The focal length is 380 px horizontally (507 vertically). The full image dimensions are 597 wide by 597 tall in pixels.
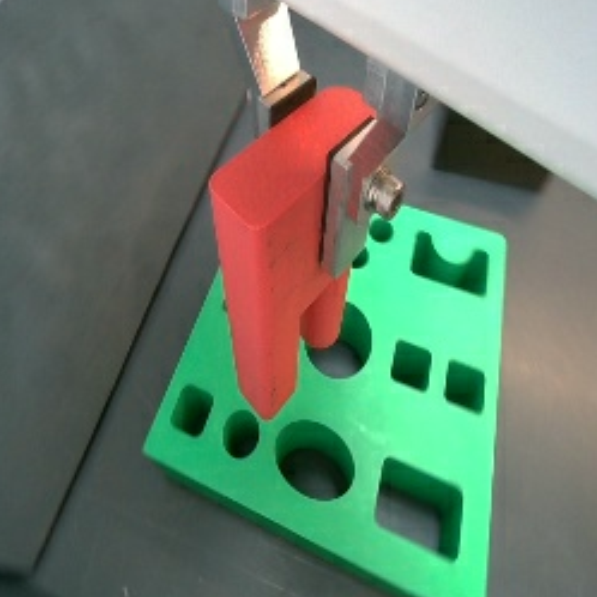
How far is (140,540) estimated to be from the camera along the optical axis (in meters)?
0.283

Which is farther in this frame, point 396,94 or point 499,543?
point 499,543

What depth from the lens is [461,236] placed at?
1.089ft

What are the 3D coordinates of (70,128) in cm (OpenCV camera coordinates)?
(-20.6, -11.5, 33.0)

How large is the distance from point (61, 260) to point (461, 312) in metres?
0.333

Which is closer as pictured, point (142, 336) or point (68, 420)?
point (68, 420)

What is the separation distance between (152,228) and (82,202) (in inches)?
2.57

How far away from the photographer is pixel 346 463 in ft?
0.901

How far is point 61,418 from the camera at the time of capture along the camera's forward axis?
297mm

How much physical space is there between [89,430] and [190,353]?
0.107 metres

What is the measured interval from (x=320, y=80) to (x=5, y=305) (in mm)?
416

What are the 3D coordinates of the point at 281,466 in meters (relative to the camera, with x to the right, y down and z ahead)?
(-0.014, 0.101, 0.300)

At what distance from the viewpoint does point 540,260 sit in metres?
0.379

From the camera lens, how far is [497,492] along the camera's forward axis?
11.44 inches

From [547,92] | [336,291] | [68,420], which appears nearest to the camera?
[547,92]

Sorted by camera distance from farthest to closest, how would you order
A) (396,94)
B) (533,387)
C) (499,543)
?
(533,387) → (499,543) → (396,94)

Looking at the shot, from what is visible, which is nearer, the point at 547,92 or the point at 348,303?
the point at 547,92

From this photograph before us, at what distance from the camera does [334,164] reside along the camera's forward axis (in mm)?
115

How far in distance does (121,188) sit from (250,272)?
295mm

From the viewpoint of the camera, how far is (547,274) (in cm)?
37.2

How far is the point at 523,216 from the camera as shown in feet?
1.323

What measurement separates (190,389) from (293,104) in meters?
0.202

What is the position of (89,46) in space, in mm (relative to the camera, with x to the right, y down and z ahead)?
(-201, -182, 352)
